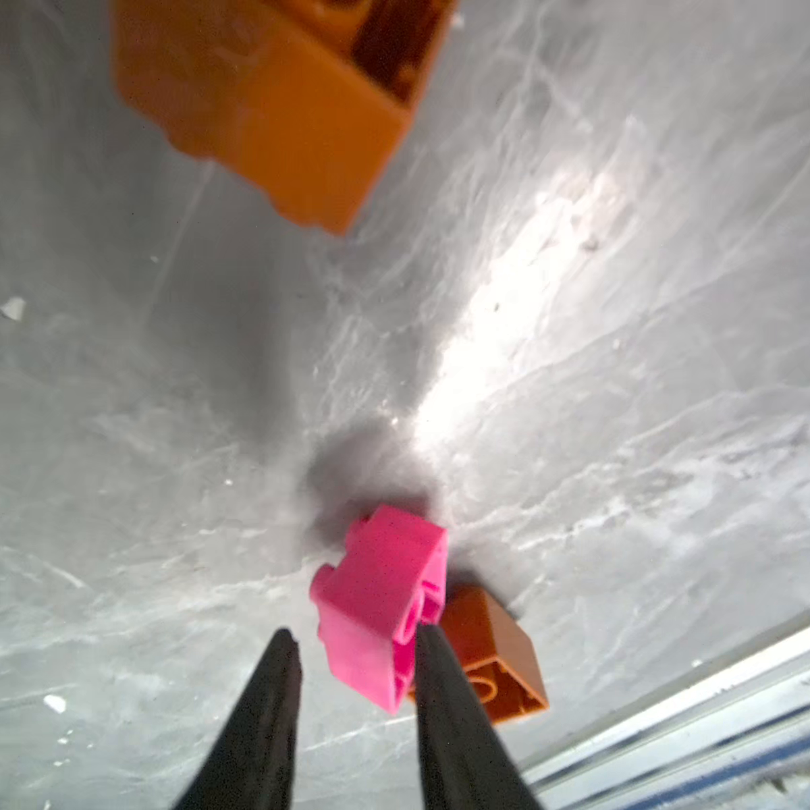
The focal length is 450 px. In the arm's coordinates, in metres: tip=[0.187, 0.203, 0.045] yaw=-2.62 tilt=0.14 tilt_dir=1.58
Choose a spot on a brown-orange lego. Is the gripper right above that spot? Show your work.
Brown-orange lego: pixel (492, 645)
Spot straight below the gripper: (364, 629)
Error right in the picture ≈ 0.034 m
Error up in the picture ≈ -0.022 m
Picture right, in the arm's axes = (cos(yaw), sin(yaw)) = (cos(-2.62), sin(-2.62)) = (-0.867, -0.498)
Picture up, in the arm's axes = (-sin(yaw), cos(yaw)) = (0.498, -0.867)
Move = error right · picture right + error up · picture up = 0.034 · (-0.867, -0.498) + (-0.022) · (0.498, -0.867) = (-0.040, 0.002) m
Goal = tip + move = (0.187, 0.203) + (-0.040, 0.002) = (0.147, 0.205) m
Length of the move = √((-0.040)² + 0.002²) = 0.040 m
Lined up (within 0.02 m)? 0.040 ≥ 0.02, so no
